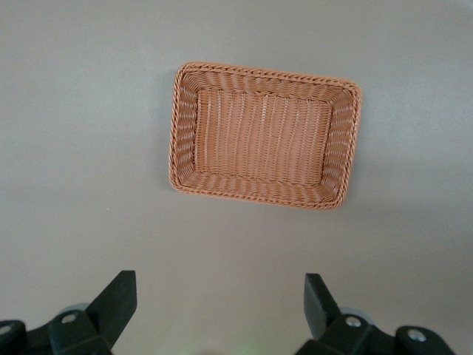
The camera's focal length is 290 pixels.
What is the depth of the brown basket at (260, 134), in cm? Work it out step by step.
Real size ≈ 34.3 cm
Edge pixels: (171, 124), (354, 147)
Apparent size = √((354 − 171)² + (147 − 124)²) = 184 px
Depth = focal length × real size ÷ apparent size = 290 × 34.3 ÷ 184 = 54.1 cm
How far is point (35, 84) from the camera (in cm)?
59.1
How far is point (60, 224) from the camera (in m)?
0.644
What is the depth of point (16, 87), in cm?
59.3
